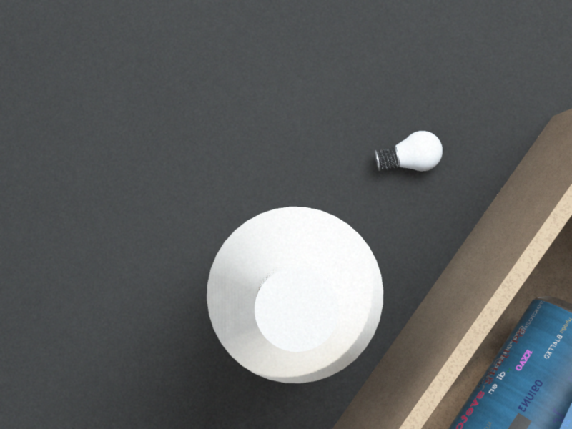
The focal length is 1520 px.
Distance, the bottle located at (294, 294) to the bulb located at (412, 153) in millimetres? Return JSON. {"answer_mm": 296}
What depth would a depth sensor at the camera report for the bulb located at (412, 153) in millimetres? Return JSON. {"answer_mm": 822}
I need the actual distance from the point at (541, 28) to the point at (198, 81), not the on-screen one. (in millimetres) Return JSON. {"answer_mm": 192}
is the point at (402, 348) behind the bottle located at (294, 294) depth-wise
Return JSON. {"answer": true}
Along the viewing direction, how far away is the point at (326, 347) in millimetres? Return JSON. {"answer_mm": 622}
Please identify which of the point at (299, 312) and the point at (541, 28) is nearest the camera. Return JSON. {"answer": "point at (299, 312)"}
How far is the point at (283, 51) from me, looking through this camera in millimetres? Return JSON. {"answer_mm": 842}
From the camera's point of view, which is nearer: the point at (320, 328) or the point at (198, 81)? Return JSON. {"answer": "point at (320, 328)"}
